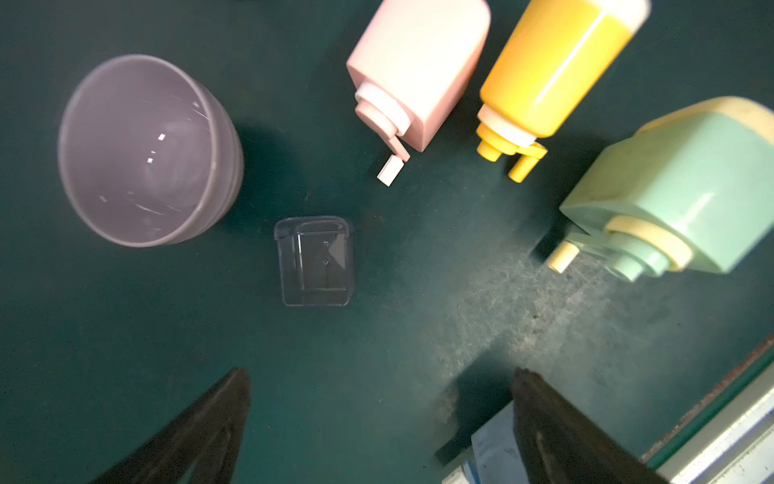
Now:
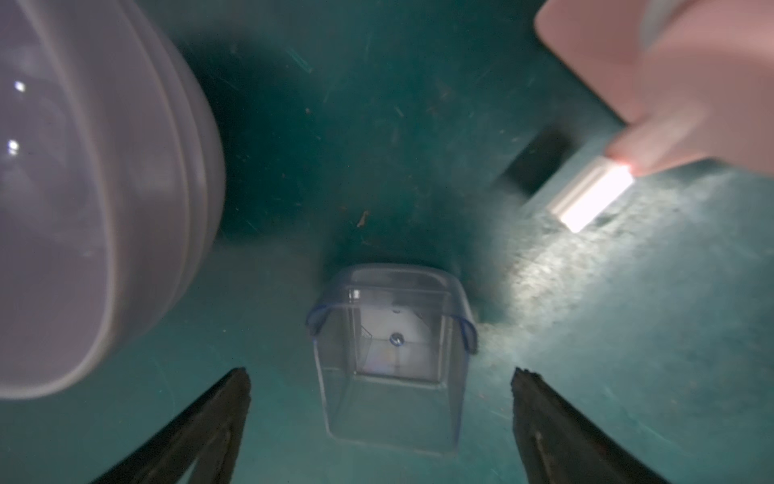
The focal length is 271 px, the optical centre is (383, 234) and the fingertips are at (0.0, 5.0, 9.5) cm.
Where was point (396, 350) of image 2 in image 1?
[326, 268]
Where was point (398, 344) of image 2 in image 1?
[326, 264]
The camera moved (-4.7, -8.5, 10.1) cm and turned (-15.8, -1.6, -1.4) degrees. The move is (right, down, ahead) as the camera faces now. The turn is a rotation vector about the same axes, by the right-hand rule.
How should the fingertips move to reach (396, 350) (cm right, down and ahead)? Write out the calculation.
In image 1: (326, 268)
Lens distortion: small
Corrected for the turn = (326, 268) rotated by (15.8, 1.6, 1.4) degrees = (334, 191)
Disparity in y = 191 − 350 = -159 px
Pixels from centre = 191 − 234 = -43 px
Depth = (focal length × move down − pixels from centre × move ahead) ÷ disparity = (271 × (-8.5) − (-43) × 10.1) ÷ (-159) = (-2303.5 − (-434.3)) ÷ (-159) = -1869.2 ÷ (-159) = 11.8 cm
Right of the camera ≈ 0.6 cm
Down from the camera ≈ 4.7 cm
From the fingertips = (right, down, depth) − fingertips = (0.6, 4.7, 11.8) − (0.0, 5.0, 9.5) = (0.6, -0.3, 2.3) cm
Between the fingers? no
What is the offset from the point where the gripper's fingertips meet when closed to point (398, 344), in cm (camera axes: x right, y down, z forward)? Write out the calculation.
In image 1: (326, 264)
Lens distortion: small
Corrected for the turn = (326, 264) rotated by (15.8, 1.6, 1.4) degrees = (334, 187)
Disparity in y = 187 − 344 = -157 px
Pixels from centre = 187 − 234 = -47 px
Depth = (focal length × move down − pixels from centre × move ahead) ÷ disparity = (271 × (-8.5) − (-47) × 10.1) ÷ (-157) = (-2303.5 − (-474.7)) ÷ (-157) = -1828.8 ÷ (-157) = 11.6 cm
Right of the camera ≈ 0.6 cm
Down from the camera ≈ 4.4 cm
From the fingertips = (right, down, depth) − fingertips = (0.6, 4.4, 11.6) − (0.0, 5.0, 9.5) = (0.6, -0.6, 2.1) cm
Between the fingers? no
